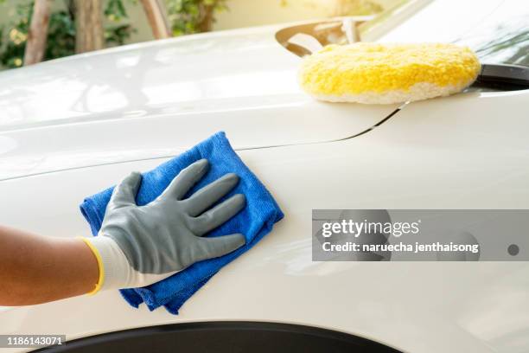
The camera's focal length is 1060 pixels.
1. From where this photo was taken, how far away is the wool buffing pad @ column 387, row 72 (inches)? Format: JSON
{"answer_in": 56.0}
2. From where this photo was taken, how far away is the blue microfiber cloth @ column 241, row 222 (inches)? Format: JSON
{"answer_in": 54.0}
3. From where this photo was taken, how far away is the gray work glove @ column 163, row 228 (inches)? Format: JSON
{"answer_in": 53.1}
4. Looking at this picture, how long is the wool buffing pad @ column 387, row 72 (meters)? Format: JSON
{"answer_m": 0.246}
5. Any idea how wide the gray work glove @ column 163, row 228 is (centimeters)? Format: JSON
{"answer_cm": 13.5}
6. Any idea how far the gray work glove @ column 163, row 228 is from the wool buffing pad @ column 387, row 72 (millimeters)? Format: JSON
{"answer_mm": 367}
